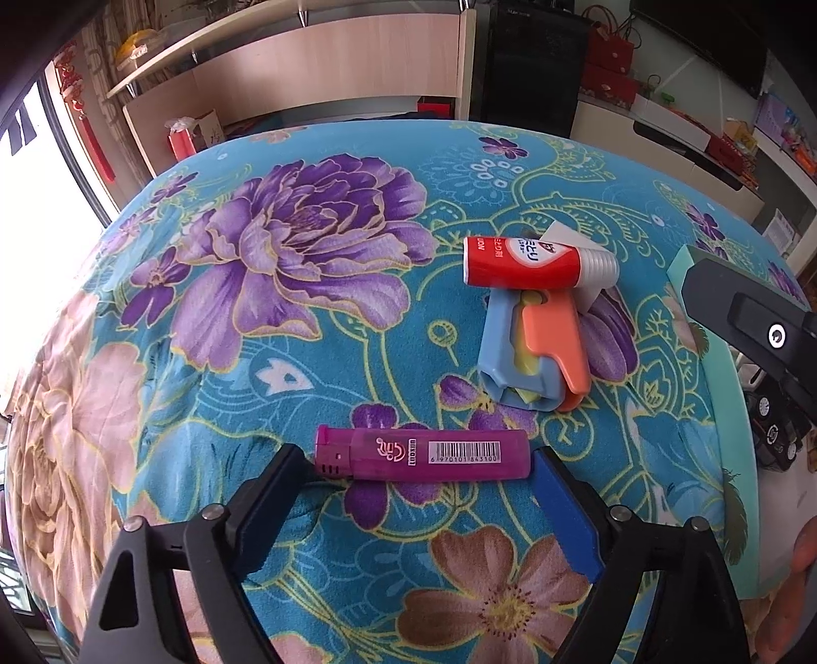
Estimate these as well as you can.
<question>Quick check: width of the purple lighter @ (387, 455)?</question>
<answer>about 1.9 centimetres</answer>
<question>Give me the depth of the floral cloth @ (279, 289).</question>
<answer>about 16.0 centimetres</answer>
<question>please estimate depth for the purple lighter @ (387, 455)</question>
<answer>about 10.7 centimetres</answer>
